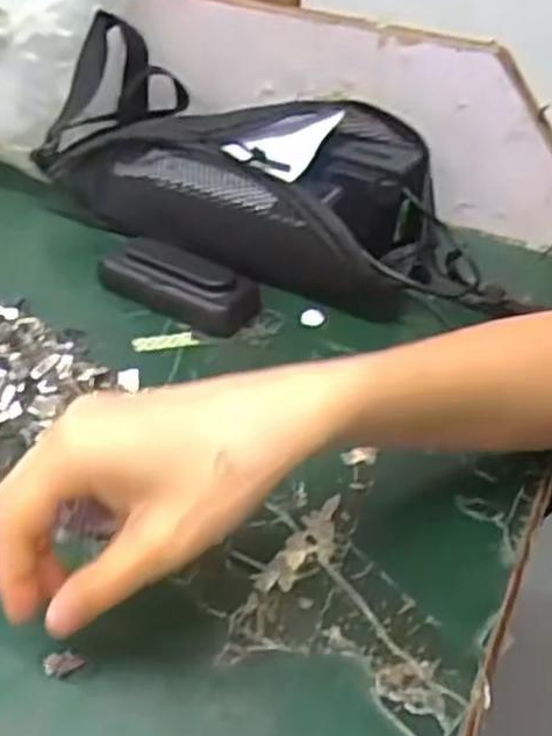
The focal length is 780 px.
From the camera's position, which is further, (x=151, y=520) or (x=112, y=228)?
(x=112, y=228)

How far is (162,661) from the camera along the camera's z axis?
30.1 cm

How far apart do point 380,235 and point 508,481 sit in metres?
0.22

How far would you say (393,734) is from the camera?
284 mm

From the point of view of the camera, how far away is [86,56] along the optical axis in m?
0.60

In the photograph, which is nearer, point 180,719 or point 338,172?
point 180,719

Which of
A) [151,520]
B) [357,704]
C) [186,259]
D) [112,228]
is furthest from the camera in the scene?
[112,228]

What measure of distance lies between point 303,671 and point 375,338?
0.25 metres

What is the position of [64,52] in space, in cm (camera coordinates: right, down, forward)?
(-15.5, -23.0, 58.4)

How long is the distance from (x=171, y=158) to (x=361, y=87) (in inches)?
6.41

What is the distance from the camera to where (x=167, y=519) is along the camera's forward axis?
0.864 feet

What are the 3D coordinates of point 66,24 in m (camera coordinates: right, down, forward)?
(-0.152, -0.249, 0.582)

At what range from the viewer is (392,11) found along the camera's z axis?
1.69 metres

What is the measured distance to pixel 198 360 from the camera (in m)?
0.47

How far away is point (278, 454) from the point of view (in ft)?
0.90

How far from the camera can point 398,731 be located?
0.936 feet

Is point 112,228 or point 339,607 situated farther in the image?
point 112,228

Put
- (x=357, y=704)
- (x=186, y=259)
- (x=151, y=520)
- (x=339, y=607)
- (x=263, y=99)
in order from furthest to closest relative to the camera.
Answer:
(x=263, y=99)
(x=186, y=259)
(x=339, y=607)
(x=357, y=704)
(x=151, y=520)

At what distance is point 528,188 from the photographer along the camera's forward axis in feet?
1.93

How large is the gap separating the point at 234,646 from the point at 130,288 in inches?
10.38

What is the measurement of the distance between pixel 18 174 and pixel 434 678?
19.83 inches

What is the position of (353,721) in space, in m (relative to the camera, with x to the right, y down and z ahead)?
(0.030, 0.134, 0.287)

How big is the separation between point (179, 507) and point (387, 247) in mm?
340
